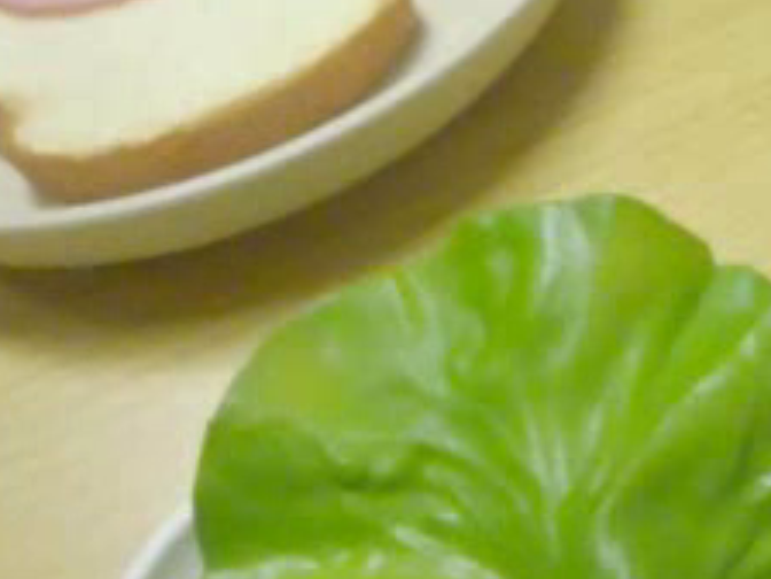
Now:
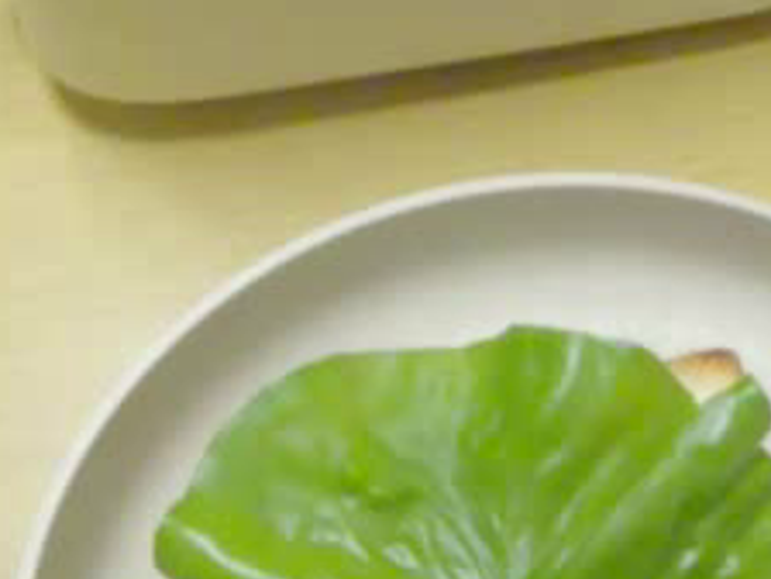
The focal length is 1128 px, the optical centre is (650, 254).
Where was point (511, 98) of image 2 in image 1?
out of view
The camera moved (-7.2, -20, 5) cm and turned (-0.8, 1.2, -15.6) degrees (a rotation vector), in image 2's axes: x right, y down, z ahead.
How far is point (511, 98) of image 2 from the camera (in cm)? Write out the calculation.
Same point in image 1: out of view, so can't triangulate
Depth ≈ 27.2 cm
